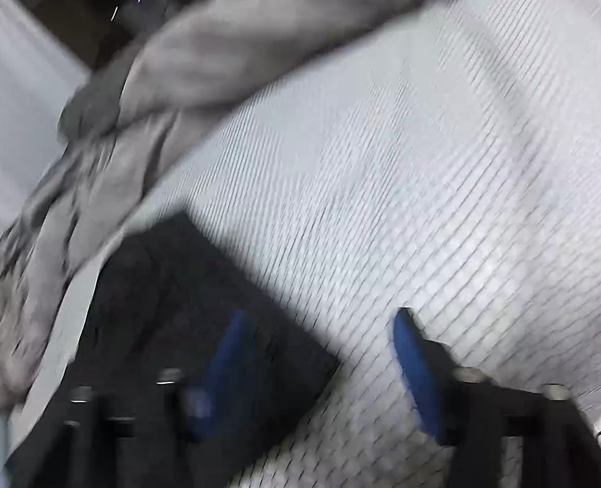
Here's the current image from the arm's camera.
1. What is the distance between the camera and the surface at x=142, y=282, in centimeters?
25.1
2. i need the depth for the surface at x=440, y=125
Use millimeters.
223
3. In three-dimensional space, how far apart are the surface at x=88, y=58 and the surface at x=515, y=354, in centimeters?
380.2
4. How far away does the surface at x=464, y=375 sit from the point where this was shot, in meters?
0.078
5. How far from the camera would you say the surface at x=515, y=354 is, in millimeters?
114
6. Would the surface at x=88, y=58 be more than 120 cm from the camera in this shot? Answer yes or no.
yes
